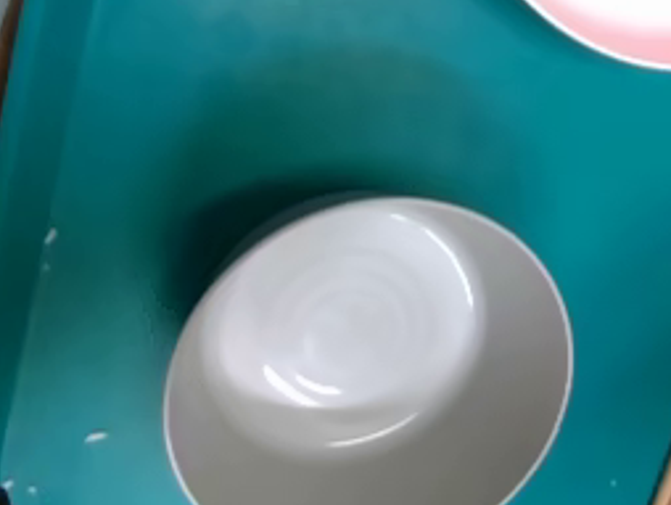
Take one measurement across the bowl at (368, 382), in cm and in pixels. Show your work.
Physical size ≈ 11.9 cm
Edges: (167, 383), (571, 383)
Size in pixels = 571 − 167 = 404 px
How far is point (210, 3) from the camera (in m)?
0.242
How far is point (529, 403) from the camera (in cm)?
27.5
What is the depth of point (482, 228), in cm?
24.4
